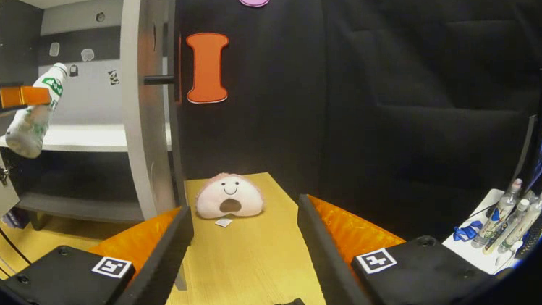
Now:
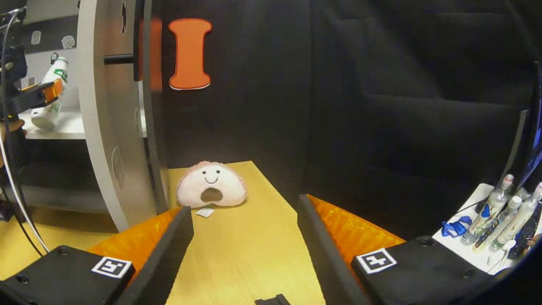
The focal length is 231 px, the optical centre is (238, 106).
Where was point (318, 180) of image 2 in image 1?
[333, 191]
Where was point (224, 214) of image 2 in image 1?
[242, 223]
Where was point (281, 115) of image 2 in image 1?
[296, 127]
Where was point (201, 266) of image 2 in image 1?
[220, 274]
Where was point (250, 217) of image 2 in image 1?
[267, 226]
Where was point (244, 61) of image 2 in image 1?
[261, 74]
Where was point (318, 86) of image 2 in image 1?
[332, 98]
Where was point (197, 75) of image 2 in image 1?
[215, 89]
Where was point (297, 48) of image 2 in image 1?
[312, 61]
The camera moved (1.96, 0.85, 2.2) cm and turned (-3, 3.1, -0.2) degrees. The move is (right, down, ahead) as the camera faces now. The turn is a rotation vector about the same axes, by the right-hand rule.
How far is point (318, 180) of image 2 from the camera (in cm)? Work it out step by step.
Match in image 1: (333, 191)
Lens distortion: too large to triangulate
Depth ≈ 109.9 cm
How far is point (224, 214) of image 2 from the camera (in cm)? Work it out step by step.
Match in image 1: (242, 223)
Lens distortion: too large to triangulate
Depth ≈ 66.1 cm
